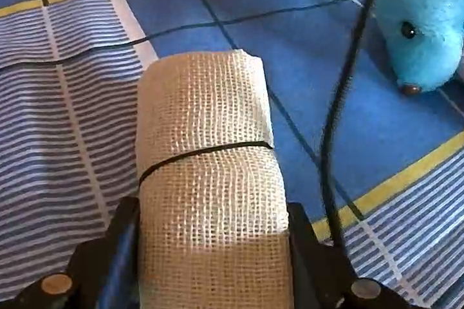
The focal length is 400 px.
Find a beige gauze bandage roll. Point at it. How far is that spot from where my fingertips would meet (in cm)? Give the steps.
Where the fingertips would meet: at (207, 209), depth: about 13.1 cm
Beige gauze bandage roll: at (217, 292), depth: about 9.2 cm
Ahead = object depth - fingertip depth = 9.2 - 13.1 = -3.9 cm
Right of the fingertips: about 0.3 cm
Down from the fingertips: about 1.2 cm
Distance = sqrt(ahead^2 + right^2 + down^2) = sqrt((-3.9)^2 + 0.3^2 + 1.2^2) = 4.1 cm
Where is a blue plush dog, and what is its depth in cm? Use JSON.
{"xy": [442, 31], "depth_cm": 14.7}
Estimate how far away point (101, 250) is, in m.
0.09
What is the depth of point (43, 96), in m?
0.14
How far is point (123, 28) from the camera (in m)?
0.17
